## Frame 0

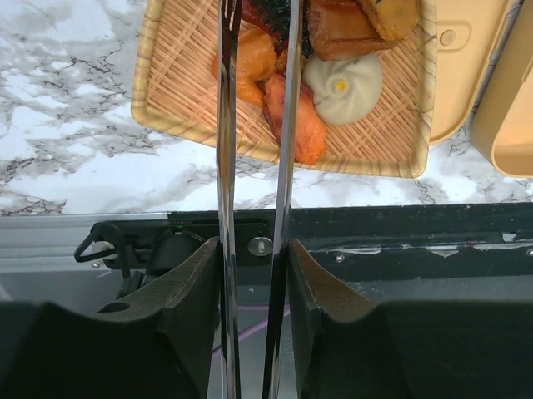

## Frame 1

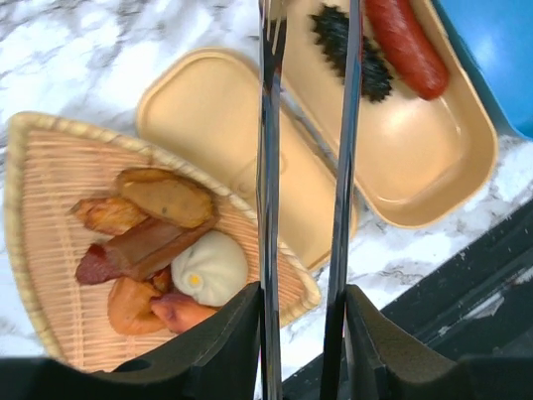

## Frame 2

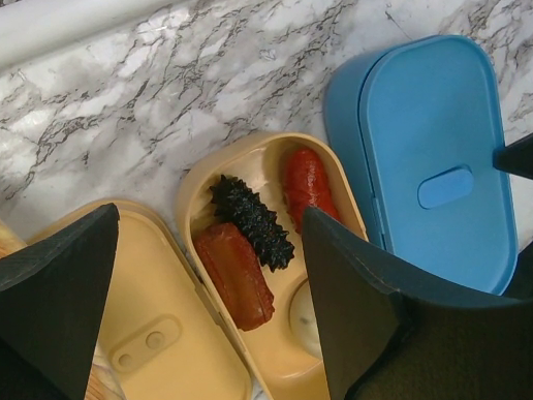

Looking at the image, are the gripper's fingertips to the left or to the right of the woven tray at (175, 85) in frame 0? right
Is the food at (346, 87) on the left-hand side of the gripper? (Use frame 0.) no
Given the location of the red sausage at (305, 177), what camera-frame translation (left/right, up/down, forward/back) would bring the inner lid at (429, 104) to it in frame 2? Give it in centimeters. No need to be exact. left 8cm, then down 4cm, then back 0cm
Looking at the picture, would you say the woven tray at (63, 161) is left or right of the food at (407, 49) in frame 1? left
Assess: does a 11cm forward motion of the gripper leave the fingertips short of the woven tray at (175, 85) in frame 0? yes
